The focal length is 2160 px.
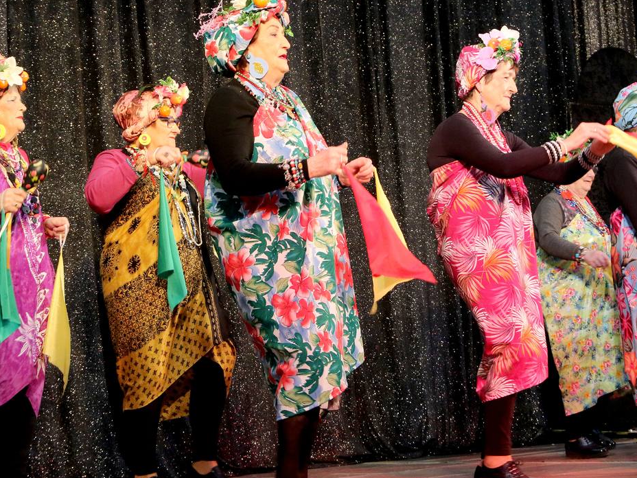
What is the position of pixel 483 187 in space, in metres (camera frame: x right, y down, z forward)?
(0.51, -0.16, 6.72)

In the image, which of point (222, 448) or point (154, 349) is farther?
point (222, 448)

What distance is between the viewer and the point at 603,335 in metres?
10.6

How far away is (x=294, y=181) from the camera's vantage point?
5.26m

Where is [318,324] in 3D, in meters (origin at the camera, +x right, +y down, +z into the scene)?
(0.00, 0.21, 5.43)

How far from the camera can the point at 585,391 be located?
10439 mm

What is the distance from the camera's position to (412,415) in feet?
38.6

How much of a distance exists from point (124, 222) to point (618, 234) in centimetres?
184

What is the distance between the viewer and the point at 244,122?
551 cm

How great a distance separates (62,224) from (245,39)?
1843 mm

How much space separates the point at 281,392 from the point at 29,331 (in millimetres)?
1850

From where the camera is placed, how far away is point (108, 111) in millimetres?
9688

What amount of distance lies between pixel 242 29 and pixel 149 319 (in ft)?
7.21

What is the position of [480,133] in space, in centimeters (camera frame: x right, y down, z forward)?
(50, -33, 673)

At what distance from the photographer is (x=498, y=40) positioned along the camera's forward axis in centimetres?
704

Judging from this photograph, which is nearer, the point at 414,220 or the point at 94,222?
the point at 94,222

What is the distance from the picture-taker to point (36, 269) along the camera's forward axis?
283 inches

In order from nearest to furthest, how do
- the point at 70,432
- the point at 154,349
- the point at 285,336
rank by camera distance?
the point at 285,336
the point at 154,349
the point at 70,432

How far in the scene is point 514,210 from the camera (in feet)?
22.3

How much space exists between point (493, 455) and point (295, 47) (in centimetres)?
489

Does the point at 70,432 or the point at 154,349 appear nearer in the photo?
the point at 154,349

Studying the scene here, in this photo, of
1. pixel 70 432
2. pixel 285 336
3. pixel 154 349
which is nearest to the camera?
pixel 285 336

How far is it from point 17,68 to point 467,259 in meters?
1.78
